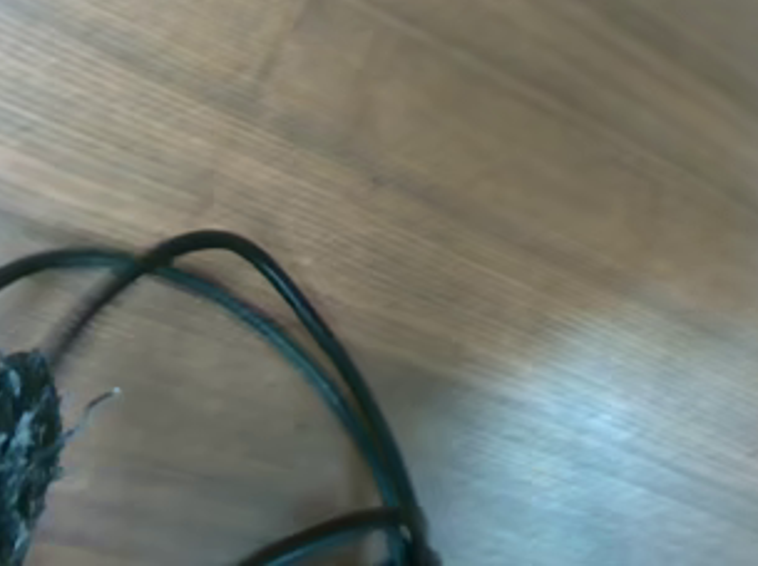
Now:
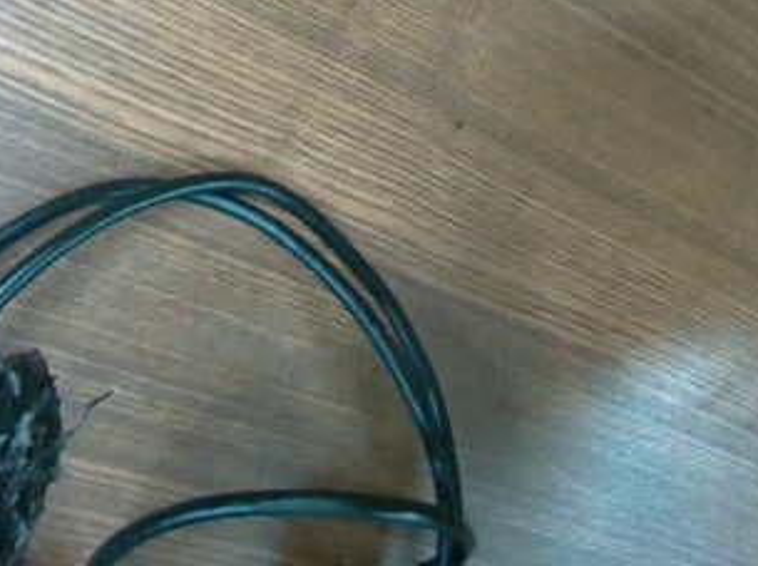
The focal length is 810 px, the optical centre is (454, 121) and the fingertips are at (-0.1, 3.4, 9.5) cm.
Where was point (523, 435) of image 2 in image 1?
[448, 484]
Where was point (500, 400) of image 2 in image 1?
[425, 451]
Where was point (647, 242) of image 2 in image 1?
[566, 289]
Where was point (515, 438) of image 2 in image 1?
[441, 487]
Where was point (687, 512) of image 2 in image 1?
[613, 553]
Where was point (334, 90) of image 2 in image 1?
[253, 153]
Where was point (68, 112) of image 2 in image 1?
out of view
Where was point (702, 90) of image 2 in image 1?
[612, 142]
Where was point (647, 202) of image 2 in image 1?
[563, 250]
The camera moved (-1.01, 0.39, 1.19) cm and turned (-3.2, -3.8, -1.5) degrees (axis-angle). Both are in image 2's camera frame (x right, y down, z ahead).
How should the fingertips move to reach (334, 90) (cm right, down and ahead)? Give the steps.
In image 1: (253, 153)
Lens distortion: small
Without the rotation = (253, 153) rotated by (3.2, 3.8, 1.5) degrees = (309, 103)
Shift in x = 309 - 334 = -25 px
Pixels from centre = 309 - 454 = -145 px
Depth = (focal length × move right - pixels from centre × move ahead) / shift = (810 × (-1.01) - (-145) × 1.19) / (-25) = (-818.1 - (-172.55)) / (-25) = -645.55 / (-25) = 25.8 cm
Right of the camera = (x - centre x) × depth / focal length = (334 - 454) × 25.8 / 810 = -3.8 cm
Down from the camera = (y - centre y) × depth / focal length = (90 - 121) × 25.8 / 810 = -1.0 cm
From the fingertips = (right, down, depth) - fingertips = (-3.8, -1.0, 25.8) - (-0.1, 3.4, 9.5) = (-3.7, -4.4, 16.3) cm
Would closing now pinch that exact spot? no
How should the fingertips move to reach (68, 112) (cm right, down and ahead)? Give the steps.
In image 1: out of view, so can't triangulate
Depth ≈ 22.0 cm
Right of the camera = (x - centre x) × depth / focal length = (68 - 454) × 22.0 / 810 = -10.5 cm
Down from the camera = (y - centre y) × depth / focal length = (112 - 121) × 22.0 / 810 = -0.2 cm
From the fingertips = (right, down, depth) - fingertips = (-10.5, -0.2, 22.0) - (-0.1, 3.4, 9.5) = (-10.4, -3.6, 12.5) cm
Would closing now pinch that exact spot? no
